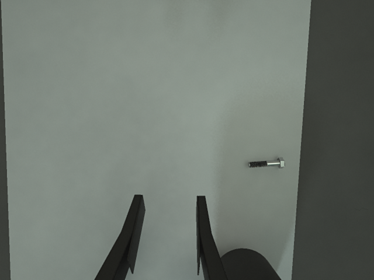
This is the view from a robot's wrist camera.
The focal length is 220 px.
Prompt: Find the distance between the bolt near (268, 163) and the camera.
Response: Maybe 8.0 in.

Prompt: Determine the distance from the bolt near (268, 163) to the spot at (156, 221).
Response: Looks like 5.0 in.

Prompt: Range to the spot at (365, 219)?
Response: It's 8.3 in away.

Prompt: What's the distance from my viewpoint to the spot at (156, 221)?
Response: 8.8 in, roughly.

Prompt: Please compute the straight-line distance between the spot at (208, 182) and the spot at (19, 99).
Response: Close to 8.4 in.

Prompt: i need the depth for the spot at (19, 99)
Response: 8.8 in.

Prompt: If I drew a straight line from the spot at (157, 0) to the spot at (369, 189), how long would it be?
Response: My estimate is 10.7 in.

